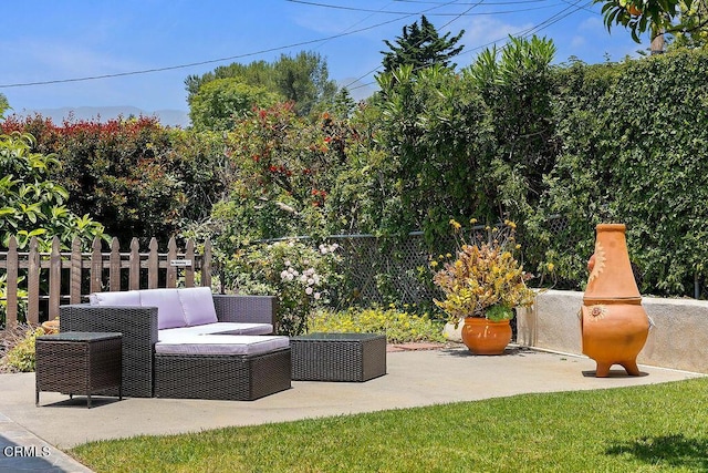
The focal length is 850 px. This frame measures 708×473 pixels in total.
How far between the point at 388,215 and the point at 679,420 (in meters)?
7.80

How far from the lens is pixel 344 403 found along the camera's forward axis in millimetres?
6805

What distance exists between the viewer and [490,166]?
11352 millimetres

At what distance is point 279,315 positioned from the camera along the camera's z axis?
11.4 meters

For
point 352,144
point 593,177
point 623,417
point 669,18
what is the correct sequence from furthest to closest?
point 352,144 > point 593,177 > point 623,417 > point 669,18

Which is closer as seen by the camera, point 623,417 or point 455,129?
point 623,417

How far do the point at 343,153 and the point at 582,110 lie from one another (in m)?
5.98

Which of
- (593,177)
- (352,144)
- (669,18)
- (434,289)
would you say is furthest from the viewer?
(352,144)

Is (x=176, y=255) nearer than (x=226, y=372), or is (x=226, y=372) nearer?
(x=226, y=372)

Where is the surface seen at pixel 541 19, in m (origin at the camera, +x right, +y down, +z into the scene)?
(5.50, -6.36, 25.02)

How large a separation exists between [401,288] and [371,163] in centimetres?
202

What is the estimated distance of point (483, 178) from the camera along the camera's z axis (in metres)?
11.4

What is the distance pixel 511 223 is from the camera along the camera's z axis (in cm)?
1088

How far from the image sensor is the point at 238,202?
16.6m

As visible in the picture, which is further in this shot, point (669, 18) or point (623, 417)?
point (623, 417)

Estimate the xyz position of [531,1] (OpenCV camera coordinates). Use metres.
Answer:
(6.11, -8.07, 29.34)

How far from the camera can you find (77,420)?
6137 mm

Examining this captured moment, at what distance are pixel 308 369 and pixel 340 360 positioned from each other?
13.3 inches

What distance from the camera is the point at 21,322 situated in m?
10.8

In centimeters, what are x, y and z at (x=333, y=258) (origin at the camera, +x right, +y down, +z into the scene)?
(-33, 36, 1383)

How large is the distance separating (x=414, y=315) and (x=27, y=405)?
6.65m

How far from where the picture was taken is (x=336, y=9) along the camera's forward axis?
3042cm

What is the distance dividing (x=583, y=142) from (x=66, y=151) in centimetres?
841
